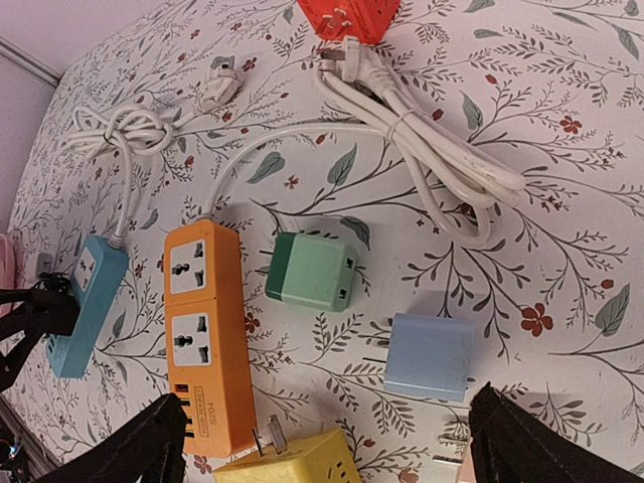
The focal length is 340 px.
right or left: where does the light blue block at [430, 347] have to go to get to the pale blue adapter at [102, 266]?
left
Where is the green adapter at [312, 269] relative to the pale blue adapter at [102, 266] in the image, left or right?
right
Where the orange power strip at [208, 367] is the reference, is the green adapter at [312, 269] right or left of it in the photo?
right
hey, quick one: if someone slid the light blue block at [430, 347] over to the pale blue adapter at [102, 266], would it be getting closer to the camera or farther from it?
farther
